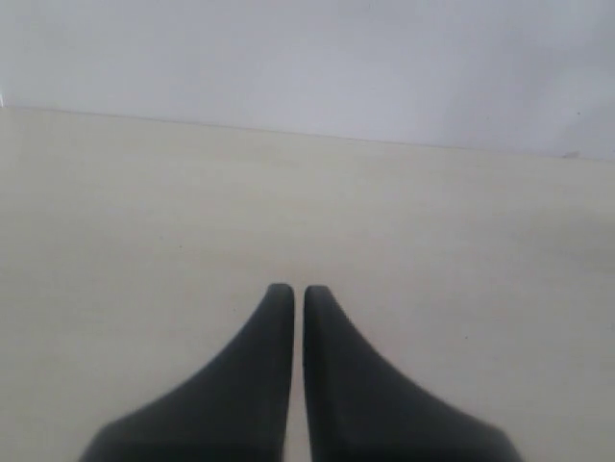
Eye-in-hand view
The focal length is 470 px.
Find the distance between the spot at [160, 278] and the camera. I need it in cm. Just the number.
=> 40.6
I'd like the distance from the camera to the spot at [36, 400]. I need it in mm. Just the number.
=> 299
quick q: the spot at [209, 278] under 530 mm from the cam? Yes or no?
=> Yes
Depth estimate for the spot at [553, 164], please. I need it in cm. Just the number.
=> 67.2
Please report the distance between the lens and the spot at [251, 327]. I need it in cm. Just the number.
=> 8.9
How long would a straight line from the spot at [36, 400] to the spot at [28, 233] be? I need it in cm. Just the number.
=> 19.7
